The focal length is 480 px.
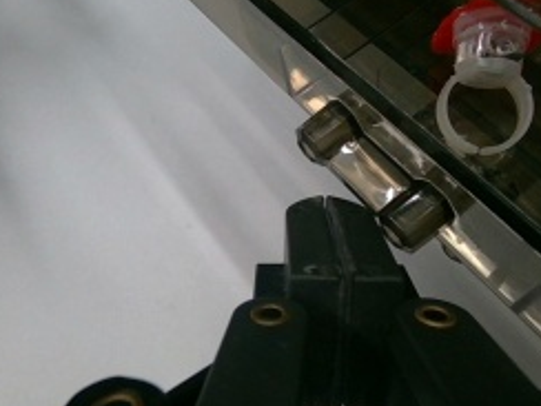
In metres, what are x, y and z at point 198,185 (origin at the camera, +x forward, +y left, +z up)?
(0.204, 0.030, 0.008)

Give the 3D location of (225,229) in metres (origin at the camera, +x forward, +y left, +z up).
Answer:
(0.193, 0.018, -0.011)

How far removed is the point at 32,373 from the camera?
18.4 cm

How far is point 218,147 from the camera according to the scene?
21.0 cm

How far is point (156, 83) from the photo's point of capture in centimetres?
23.4

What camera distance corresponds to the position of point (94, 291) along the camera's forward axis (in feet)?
0.635

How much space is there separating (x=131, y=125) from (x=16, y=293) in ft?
0.289

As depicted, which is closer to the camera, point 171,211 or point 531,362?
point 531,362

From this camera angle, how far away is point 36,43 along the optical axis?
0.263 m

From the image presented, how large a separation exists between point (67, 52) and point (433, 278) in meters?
0.214

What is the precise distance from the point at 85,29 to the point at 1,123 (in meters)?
0.066

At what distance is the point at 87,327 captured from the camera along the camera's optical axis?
0.188 meters

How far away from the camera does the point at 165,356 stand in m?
0.177

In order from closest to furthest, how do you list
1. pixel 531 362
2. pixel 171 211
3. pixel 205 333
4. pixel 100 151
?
pixel 531 362
pixel 205 333
pixel 171 211
pixel 100 151

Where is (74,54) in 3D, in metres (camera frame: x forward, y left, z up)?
(0.253, 0.103, 0.078)

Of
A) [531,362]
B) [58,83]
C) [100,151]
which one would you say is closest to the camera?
[531,362]

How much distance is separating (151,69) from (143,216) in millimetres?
79

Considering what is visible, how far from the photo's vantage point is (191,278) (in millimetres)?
187

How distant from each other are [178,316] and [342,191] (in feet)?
0.258

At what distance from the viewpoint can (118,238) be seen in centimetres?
20.2

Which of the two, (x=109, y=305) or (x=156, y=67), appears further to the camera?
(x=156, y=67)

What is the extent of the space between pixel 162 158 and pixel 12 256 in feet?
0.252

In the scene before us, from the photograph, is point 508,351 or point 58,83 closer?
point 508,351
